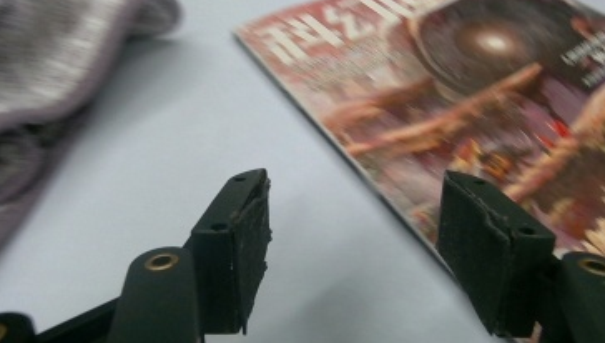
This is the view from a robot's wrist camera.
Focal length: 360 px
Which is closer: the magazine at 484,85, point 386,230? point 386,230
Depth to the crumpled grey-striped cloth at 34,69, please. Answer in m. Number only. 0.177
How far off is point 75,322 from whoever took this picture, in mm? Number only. 62
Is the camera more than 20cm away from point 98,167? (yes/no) No.
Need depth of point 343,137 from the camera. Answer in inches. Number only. 6.9
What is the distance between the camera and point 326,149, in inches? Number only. 6.8
